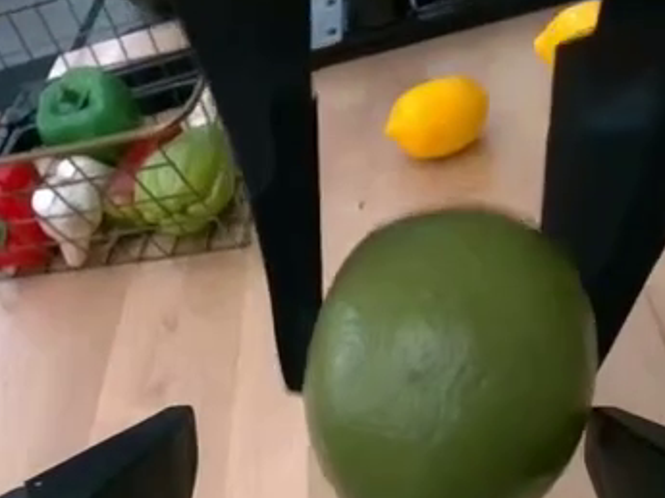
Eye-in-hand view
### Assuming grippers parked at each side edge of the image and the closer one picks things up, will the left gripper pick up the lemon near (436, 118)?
no

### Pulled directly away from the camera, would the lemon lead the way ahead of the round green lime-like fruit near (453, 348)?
yes

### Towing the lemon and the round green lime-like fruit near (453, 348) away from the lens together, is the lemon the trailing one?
no

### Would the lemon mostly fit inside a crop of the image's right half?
yes

